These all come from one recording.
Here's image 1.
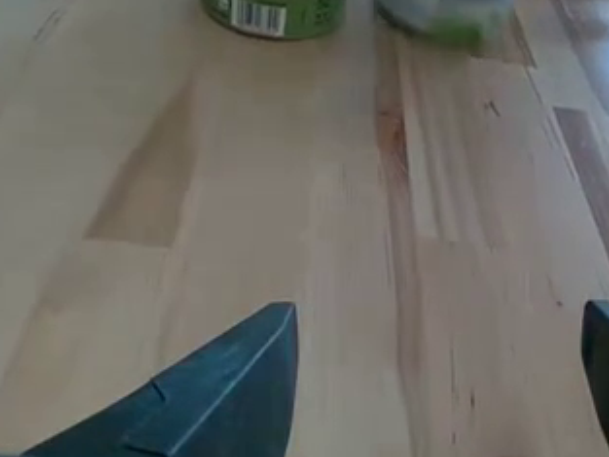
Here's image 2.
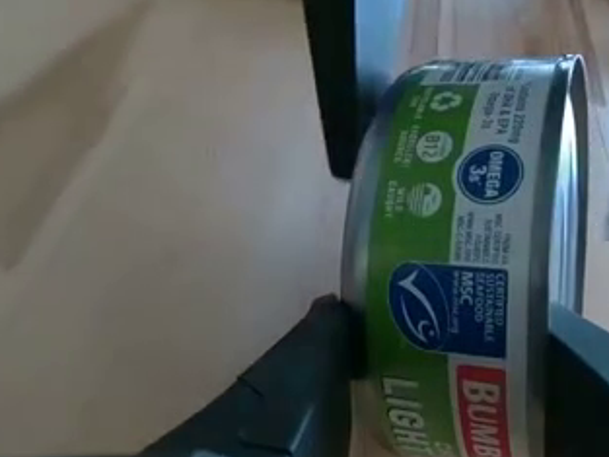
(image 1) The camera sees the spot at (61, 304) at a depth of two hundred twenty millimetres.
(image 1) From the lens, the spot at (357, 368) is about two hundred fourteen millimetres away.
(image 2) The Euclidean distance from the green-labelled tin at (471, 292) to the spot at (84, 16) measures one hundred sixty-six millimetres.
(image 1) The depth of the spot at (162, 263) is two hundred thirty-seven millimetres.
